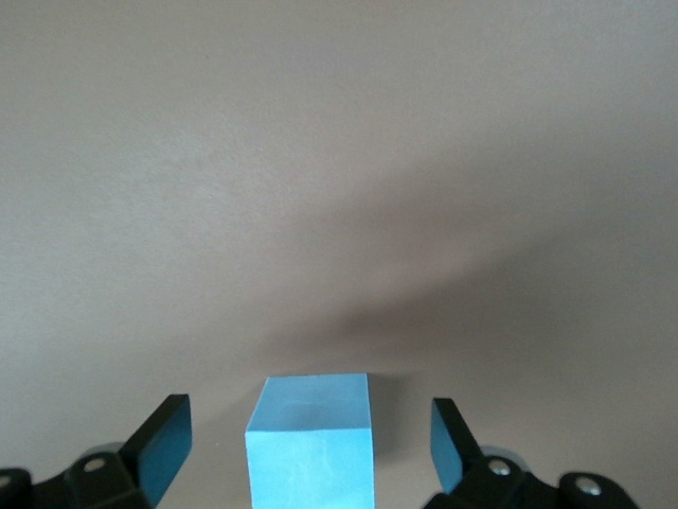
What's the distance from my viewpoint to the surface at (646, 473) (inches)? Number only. 10.2
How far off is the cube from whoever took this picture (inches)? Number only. 7.5
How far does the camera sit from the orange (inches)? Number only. Orange not found.
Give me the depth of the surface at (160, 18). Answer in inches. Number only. 8.7
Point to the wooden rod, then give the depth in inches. Not visible.
